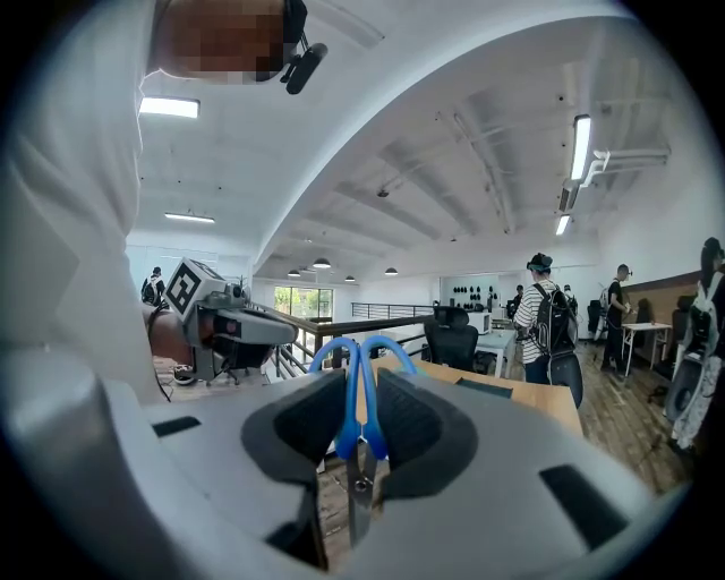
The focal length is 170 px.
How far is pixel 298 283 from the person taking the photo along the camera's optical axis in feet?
22.890

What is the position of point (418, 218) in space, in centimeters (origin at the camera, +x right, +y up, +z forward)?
(170.3, 209.3, 478.8)

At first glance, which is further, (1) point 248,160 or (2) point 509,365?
(1) point 248,160

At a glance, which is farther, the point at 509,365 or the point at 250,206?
the point at 250,206

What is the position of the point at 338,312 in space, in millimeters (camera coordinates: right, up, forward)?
(-1025, -1058, 7334)

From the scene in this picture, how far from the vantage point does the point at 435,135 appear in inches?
75.69

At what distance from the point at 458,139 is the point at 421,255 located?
16.292 feet

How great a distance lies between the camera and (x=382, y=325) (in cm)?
148.1

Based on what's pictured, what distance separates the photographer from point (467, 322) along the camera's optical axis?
48.69 inches

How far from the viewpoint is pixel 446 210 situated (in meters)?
3.843

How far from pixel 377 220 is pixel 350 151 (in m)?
4.177

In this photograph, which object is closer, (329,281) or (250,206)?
(250,206)

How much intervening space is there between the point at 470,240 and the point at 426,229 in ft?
5.877

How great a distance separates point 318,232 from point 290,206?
3.897 meters

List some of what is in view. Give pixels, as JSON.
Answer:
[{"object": "scissors", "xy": [360, 392]}]

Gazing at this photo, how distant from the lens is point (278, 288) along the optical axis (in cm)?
667.0

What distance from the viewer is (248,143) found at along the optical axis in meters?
1.951

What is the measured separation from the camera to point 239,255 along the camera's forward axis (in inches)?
170.26
